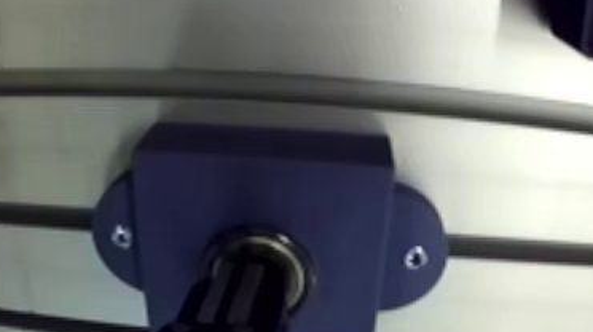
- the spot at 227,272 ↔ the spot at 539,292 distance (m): 0.12
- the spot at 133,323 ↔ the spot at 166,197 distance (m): 0.08
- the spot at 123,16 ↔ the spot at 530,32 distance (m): 0.12
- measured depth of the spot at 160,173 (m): 0.17
